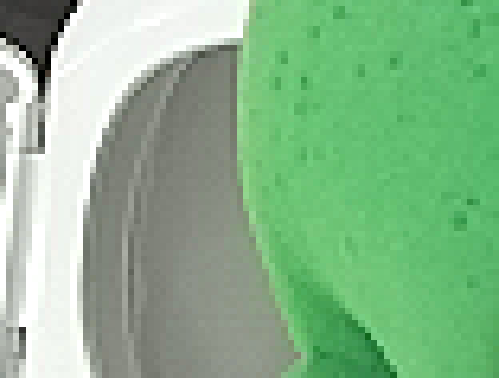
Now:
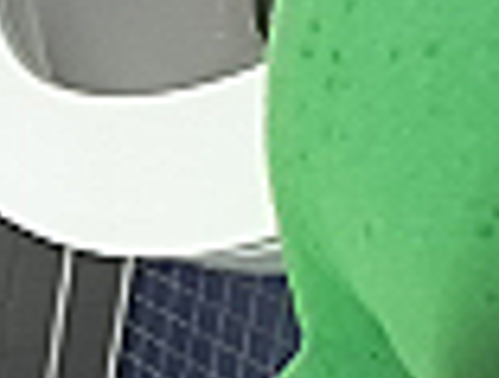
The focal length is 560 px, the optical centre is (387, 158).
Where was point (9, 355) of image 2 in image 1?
out of view
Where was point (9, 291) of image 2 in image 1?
out of view
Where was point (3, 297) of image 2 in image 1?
out of view
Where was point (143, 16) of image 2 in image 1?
[230, 286]
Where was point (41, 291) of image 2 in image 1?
out of view
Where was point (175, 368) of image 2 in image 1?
out of view
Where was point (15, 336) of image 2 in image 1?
out of view
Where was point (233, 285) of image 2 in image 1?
out of view
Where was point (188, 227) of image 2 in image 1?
out of view
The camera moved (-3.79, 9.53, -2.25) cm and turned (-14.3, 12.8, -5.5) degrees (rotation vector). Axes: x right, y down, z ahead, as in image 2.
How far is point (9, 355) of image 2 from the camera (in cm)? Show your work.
In image 1: out of view, so can't triangulate
Estimated depth ≈ 80.8 cm
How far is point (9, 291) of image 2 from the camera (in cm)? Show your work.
In image 1: out of view, so can't triangulate
Estimated depth ≈ 78.6 cm
